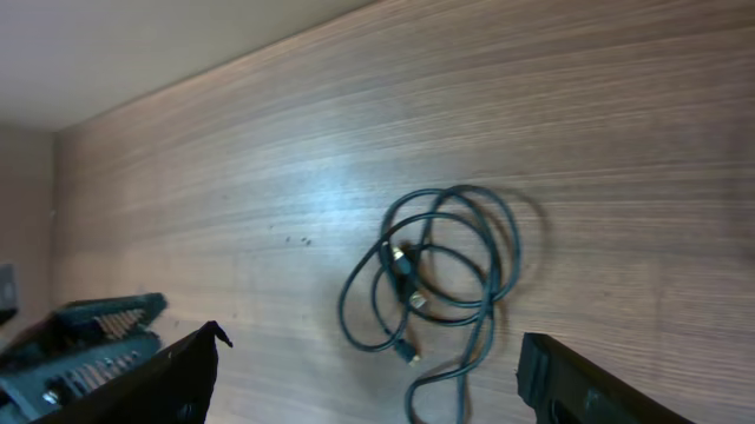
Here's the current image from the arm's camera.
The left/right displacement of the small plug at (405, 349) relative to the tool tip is 31 mm right.
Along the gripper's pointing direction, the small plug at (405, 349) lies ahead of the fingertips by 225 mm.
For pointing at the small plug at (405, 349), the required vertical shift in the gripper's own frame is down.
